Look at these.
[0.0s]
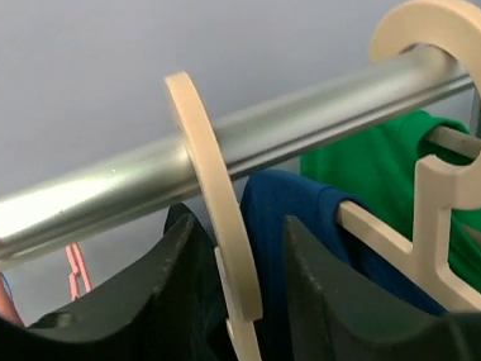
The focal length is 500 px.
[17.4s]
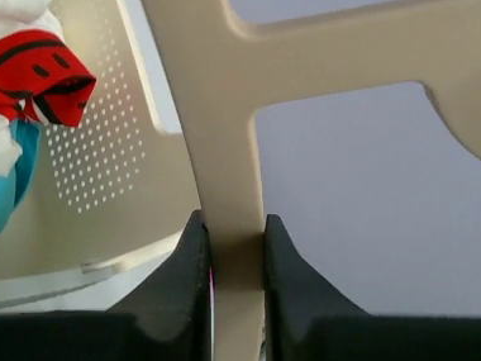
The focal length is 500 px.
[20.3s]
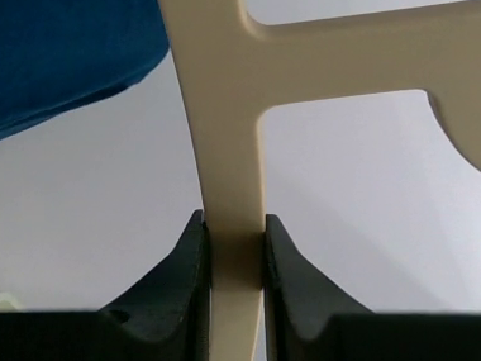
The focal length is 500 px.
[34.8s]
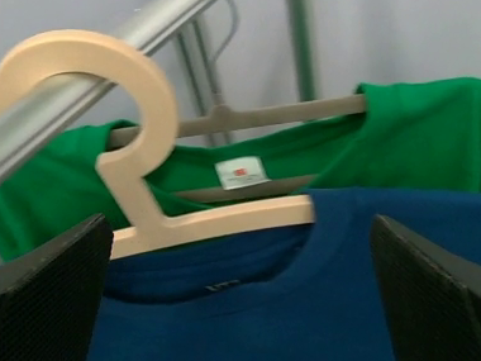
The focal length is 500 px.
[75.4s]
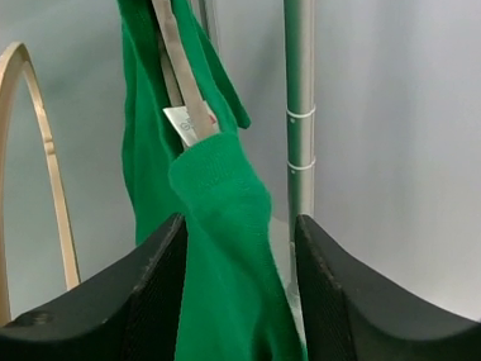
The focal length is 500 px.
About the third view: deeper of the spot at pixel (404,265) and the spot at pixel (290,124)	the spot at pixel (404,265)
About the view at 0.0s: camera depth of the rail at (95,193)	135 millimeters
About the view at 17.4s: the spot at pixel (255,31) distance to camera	97 millimeters
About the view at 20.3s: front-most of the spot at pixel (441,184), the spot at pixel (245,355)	the spot at pixel (245,355)
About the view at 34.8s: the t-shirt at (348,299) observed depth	303 millimeters
